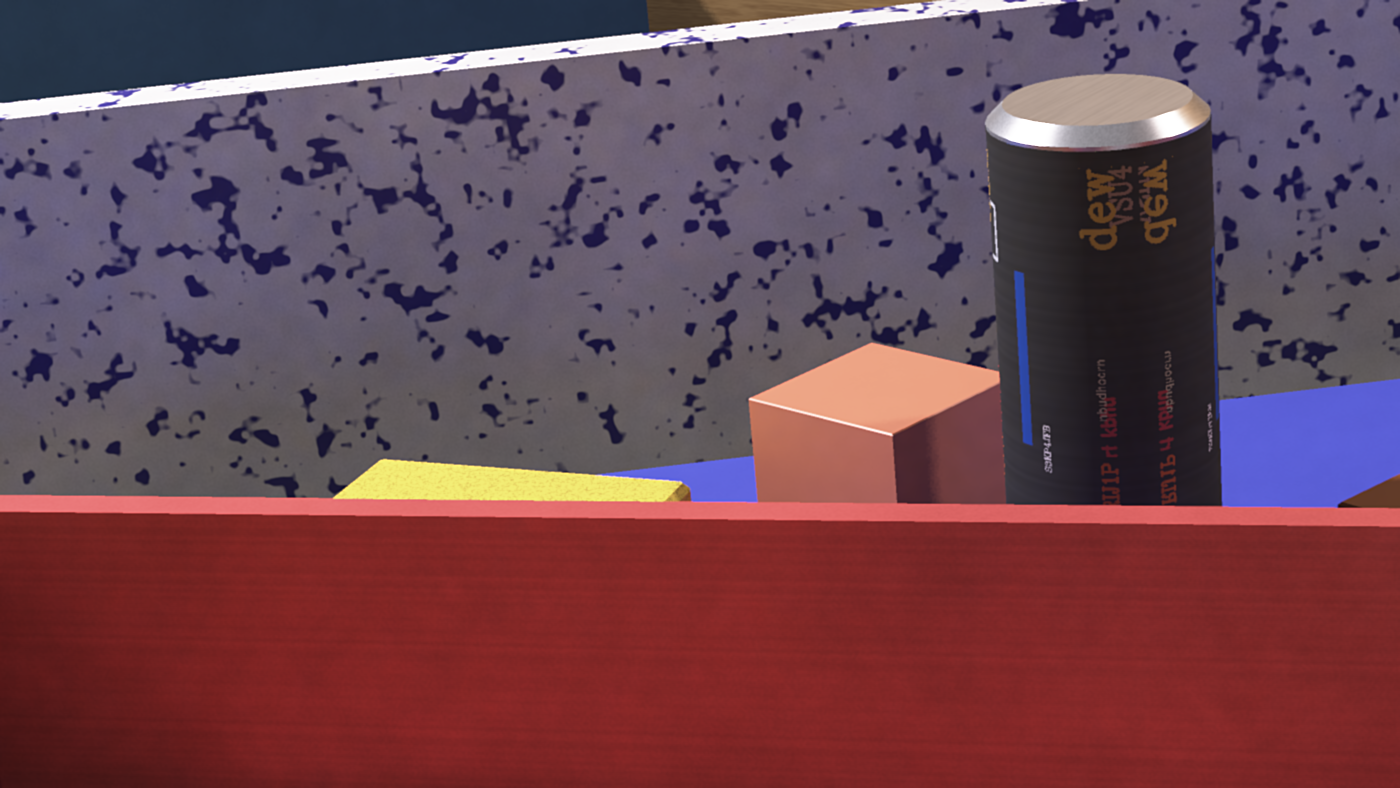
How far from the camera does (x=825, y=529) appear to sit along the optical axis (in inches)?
25.63

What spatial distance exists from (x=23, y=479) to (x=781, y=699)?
1.217 ft

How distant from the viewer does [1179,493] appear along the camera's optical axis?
0.734m

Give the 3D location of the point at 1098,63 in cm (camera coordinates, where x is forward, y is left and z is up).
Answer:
(94.8, -12.4, 10.3)

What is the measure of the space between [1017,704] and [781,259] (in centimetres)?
32.5

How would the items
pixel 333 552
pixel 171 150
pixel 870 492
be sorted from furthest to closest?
pixel 171 150 > pixel 870 492 > pixel 333 552

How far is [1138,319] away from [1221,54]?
0.259 m

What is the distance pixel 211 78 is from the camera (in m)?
2.024

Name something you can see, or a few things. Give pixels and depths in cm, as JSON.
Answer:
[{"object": "can", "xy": [1106, 292], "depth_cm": 71.2}]

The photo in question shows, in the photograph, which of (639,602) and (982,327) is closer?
(639,602)

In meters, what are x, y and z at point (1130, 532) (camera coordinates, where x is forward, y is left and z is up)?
(0.635, -0.090, -0.029)

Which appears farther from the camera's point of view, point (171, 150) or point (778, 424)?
point (171, 150)

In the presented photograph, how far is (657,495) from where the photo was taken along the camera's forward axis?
0.797m

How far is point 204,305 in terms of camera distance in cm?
94.4

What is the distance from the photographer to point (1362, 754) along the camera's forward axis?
2.105ft

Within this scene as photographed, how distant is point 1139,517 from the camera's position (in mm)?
637

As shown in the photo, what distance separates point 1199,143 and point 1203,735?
0.145 m

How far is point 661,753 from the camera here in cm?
68.0
